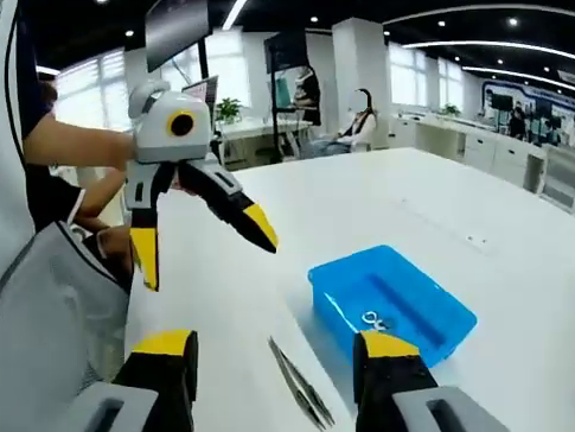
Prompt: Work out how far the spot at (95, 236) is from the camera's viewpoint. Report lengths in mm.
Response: 740 mm

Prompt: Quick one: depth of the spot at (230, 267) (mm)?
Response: 383 mm

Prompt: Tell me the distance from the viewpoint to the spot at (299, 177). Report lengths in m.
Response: 0.781 m

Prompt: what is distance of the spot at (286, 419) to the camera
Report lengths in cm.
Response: 17.0 cm

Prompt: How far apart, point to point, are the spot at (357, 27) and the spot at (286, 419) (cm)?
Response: 480.6 cm

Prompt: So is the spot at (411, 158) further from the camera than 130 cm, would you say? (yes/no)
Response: no

